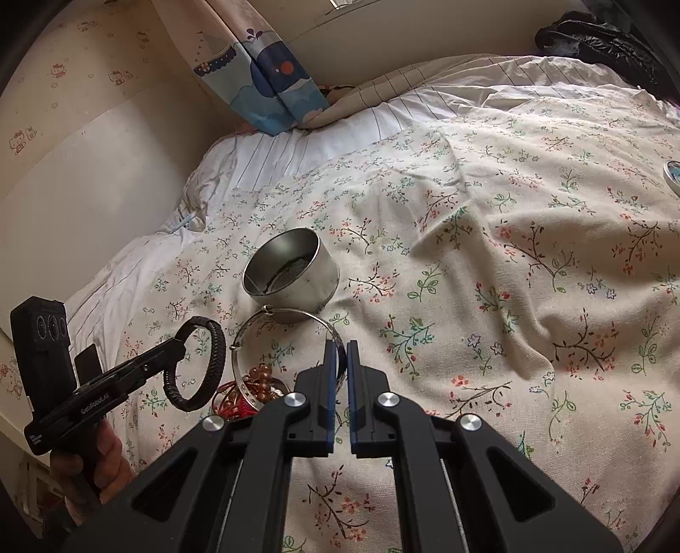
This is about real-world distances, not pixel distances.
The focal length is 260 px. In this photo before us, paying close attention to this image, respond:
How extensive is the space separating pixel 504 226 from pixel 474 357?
106 mm

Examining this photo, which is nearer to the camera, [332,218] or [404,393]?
[404,393]

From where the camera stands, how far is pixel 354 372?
0.315 ft

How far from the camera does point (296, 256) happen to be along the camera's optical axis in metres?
0.320

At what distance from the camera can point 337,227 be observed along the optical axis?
0.336 m

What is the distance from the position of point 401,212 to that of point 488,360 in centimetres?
19.6

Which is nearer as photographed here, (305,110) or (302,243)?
(302,243)

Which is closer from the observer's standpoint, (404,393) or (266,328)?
(404,393)

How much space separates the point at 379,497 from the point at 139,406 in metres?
0.322

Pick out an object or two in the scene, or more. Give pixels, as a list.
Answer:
- tin [293, 272]
- thin silver bangle [281, 316]

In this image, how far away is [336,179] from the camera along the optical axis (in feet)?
1.491

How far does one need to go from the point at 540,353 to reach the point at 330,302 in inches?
7.80

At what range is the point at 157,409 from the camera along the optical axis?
0.246m

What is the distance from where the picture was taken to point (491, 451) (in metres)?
0.051

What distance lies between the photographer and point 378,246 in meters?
0.285

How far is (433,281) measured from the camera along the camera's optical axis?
214 millimetres

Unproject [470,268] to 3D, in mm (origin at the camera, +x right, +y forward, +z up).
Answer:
(102, 190, 14)

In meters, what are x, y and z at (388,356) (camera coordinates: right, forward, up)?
(0.037, 0.198, -0.055)
